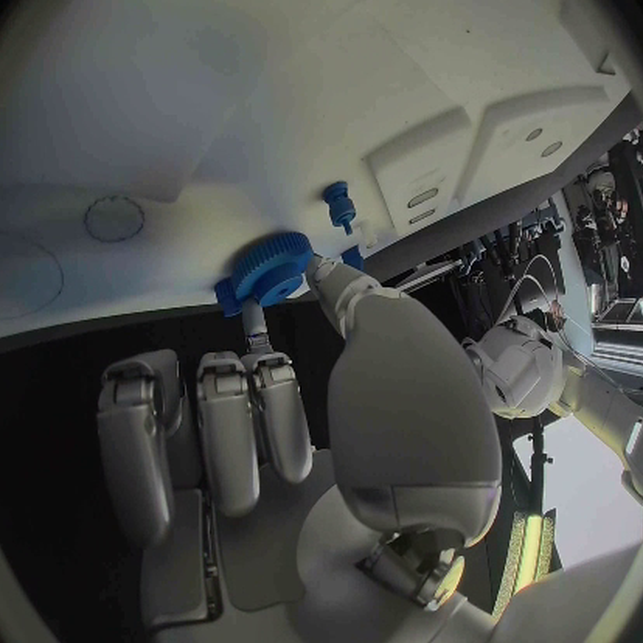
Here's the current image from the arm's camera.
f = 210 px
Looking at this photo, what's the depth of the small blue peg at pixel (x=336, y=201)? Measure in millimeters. Roughly 101 millimetres
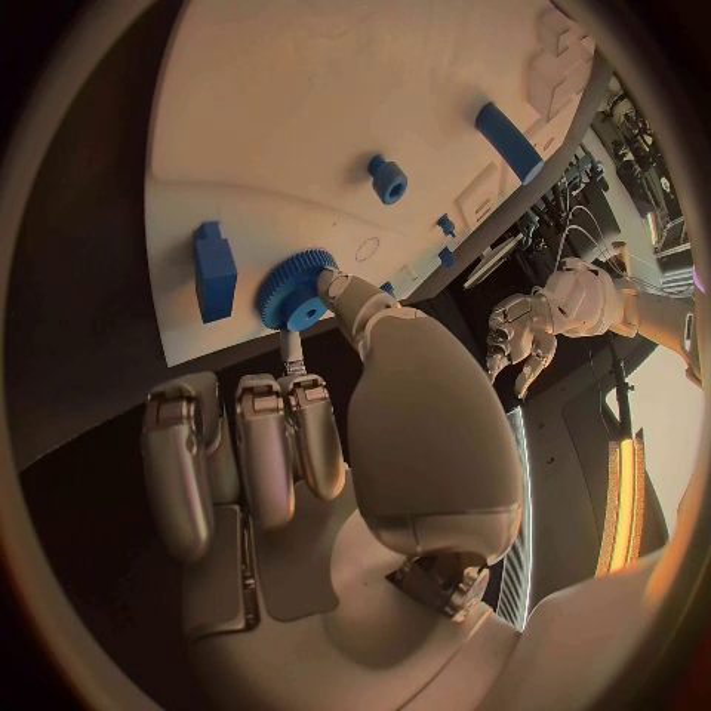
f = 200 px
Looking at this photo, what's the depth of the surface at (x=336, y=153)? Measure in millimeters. Roughly 69 millimetres
